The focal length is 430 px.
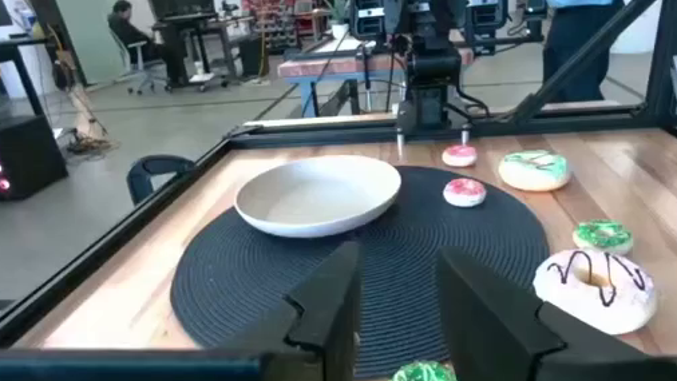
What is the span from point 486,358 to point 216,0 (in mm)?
5547

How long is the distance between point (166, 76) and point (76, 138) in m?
1.707

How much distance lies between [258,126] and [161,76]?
5.051m

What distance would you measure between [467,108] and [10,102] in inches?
156.62

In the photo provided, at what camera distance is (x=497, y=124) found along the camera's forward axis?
2.350 ft

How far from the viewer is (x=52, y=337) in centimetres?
38.1

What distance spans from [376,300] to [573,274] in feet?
0.516

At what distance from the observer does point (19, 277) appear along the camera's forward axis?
2.165 meters

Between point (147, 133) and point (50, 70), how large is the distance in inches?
46.84

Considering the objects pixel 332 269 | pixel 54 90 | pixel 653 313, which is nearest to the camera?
pixel 332 269

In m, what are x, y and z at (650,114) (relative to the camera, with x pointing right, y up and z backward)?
(0.508, 0.124, -0.666)

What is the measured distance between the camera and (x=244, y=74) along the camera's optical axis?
17.060 ft

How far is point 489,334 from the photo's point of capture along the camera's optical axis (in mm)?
73

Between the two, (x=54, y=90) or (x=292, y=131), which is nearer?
(x=292, y=131)

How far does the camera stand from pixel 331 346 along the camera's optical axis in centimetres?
6.1

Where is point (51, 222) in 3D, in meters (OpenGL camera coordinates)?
(-1.721, -0.193, -2.707)

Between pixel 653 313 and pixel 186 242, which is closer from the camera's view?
pixel 653 313

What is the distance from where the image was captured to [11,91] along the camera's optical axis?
150.43 inches

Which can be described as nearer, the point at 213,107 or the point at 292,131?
the point at 292,131

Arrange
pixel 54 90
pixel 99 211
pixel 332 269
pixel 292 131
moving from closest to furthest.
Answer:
pixel 332 269
pixel 292 131
pixel 99 211
pixel 54 90

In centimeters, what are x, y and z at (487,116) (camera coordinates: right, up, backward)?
(26.5, 13.1, -75.3)

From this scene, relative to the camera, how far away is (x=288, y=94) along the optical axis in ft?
14.901

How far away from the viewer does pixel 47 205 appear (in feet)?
9.688
